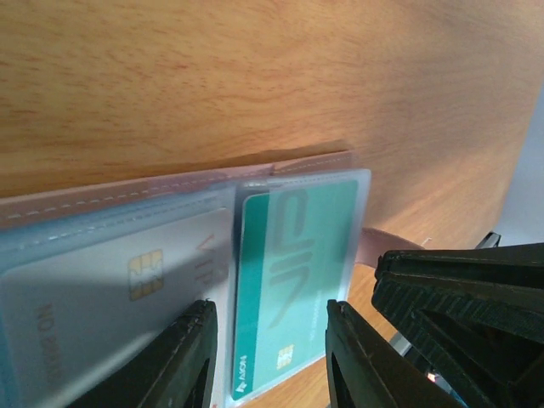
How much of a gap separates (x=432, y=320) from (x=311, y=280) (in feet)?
0.160

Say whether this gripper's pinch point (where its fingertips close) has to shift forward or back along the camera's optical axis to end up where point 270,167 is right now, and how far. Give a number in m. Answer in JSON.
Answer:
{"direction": "forward", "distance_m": 0.018}

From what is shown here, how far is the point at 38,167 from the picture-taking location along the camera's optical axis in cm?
6.7

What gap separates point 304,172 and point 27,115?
0.296 feet

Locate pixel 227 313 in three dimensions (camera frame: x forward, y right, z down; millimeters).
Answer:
(107, -14, 36)

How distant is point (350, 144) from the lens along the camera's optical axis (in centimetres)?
15.0

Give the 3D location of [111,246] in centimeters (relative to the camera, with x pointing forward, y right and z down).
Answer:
(7.1, -3.4, 1.0)

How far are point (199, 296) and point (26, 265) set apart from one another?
44 millimetres

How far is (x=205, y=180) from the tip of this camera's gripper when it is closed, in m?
0.044

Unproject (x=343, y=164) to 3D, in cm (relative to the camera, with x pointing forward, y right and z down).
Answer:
(14.9, 3.3, -1.7)

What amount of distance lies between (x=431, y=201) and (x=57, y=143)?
0.256 metres

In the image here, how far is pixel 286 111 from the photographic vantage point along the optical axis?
11.4cm

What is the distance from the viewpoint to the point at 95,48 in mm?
68

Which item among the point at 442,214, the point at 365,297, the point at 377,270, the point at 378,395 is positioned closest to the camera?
the point at 378,395

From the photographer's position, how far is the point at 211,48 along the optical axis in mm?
87

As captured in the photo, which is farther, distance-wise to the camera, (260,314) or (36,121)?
(260,314)

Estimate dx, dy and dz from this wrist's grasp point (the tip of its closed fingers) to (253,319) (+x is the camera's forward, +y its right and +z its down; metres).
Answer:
(0.024, -0.006, 0.008)

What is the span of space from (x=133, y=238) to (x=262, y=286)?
0.055 metres

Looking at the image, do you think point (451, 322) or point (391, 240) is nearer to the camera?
point (451, 322)

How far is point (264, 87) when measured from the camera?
10.4cm

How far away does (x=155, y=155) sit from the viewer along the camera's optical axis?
0.278 feet

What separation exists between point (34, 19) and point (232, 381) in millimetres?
123

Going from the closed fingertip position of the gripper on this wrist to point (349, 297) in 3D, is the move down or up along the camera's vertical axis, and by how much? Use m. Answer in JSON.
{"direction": "down", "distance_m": 0.024}

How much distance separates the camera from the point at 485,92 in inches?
11.11

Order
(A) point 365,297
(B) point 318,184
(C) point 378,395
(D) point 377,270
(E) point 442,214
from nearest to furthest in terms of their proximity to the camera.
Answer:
(C) point 378,395, (B) point 318,184, (D) point 377,270, (A) point 365,297, (E) point 442,214

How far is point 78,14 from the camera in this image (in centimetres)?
6.5
